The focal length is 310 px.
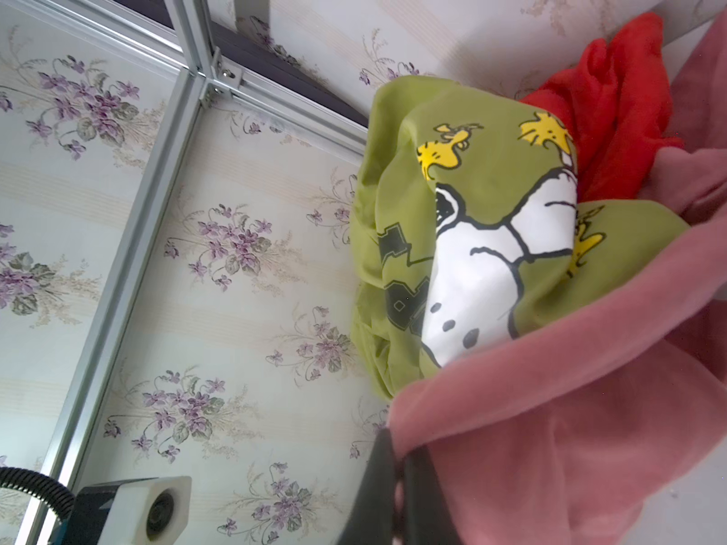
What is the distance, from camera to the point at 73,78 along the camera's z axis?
42.5 centimetres

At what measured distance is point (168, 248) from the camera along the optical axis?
457 millimetres

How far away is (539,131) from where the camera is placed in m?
0.149

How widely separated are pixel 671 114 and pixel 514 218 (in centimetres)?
17.3

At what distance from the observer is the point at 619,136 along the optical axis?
0.180m

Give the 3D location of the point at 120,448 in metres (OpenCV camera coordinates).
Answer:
(-0.316, 0.217, 0.441)

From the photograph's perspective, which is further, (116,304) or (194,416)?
(194,416)

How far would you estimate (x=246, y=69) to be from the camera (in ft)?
1.464

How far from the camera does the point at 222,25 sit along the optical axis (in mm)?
470

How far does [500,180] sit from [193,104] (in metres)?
0.444

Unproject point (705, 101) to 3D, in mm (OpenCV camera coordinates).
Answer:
(219, -103, 173)

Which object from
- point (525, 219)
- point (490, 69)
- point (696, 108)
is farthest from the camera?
point (490, 69)

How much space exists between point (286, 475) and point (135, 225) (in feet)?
1.307

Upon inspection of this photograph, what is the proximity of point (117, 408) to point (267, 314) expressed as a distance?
0.693ft

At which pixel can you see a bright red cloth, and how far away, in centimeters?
(615,108), 19.3 centimeters

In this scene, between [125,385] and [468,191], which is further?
[125,385]

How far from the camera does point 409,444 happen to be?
0.265ft

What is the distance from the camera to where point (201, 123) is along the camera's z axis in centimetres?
46.3
